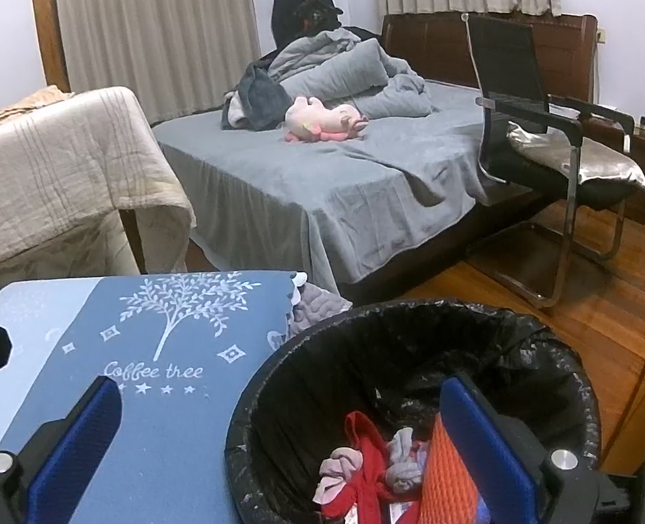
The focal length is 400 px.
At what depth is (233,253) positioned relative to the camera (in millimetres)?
1490

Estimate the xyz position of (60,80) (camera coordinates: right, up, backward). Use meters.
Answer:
(-1.714, 1.232, -2.034)

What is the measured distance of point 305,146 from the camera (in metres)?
1.297

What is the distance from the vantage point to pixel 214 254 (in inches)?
64.98

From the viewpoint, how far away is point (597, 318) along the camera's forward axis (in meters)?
1.129

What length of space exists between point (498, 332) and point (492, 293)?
0.978 m

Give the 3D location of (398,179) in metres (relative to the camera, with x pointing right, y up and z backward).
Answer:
(0.220, 0.234, -1.117)

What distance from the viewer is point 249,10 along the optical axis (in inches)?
103.50

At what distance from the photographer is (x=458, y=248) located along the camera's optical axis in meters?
1.447

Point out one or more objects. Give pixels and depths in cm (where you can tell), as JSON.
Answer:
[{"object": "orange ribbed sheet", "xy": [446, 484], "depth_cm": 32.4}, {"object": "grey bed", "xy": [345, 192], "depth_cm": 102.4}, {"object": "trash bin", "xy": [417, 334], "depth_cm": 46.4}, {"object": "wooden floor", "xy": [624, 289]}, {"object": "black chair", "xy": [540, 133]}, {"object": "pink plush toy", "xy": [323, 117], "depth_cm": 133.3}]

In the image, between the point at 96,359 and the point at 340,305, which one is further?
the point at 340,305

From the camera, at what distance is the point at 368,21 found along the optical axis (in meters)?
3.007

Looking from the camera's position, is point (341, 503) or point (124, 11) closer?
point (341, 503)

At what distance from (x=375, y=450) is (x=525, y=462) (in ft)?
1.258

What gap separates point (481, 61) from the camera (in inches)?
45.40

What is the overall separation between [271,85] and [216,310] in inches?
61.00

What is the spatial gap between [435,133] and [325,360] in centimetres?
119.1

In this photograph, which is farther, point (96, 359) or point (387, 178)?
point (387, 178)
